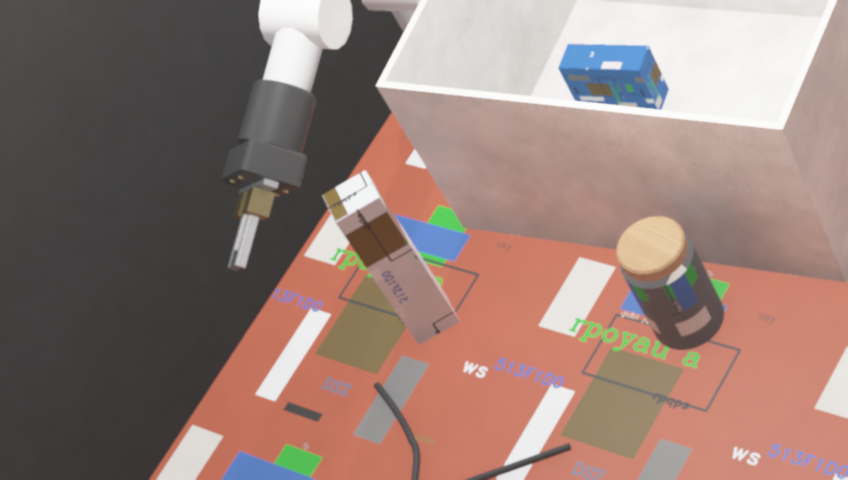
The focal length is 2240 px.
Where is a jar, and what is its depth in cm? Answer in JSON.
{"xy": [670, 283], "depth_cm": 192.2}
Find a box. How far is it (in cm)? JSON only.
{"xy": [390, 257], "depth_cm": 203.2}
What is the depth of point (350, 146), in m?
2.732
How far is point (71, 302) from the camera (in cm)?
241.0
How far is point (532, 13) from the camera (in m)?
2.242
